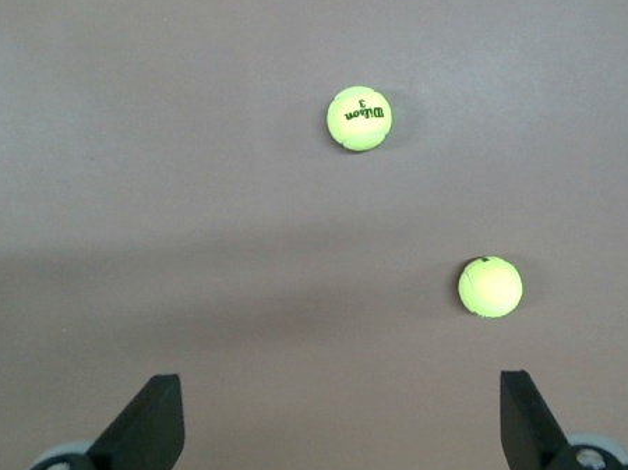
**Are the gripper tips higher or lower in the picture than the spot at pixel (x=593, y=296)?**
In the picture, the gripper tips appear lower than the spot at pixel (x=593, y=296).

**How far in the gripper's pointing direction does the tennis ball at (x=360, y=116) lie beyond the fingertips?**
40.1 cm from the fingertips.

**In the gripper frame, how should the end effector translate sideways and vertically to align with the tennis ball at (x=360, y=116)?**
Go 0.2 cm to the left and 8.4 cm up.

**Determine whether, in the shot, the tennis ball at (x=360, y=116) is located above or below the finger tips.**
The tennis ball at (x=360, y=116) appears above the finger tips in the shot.

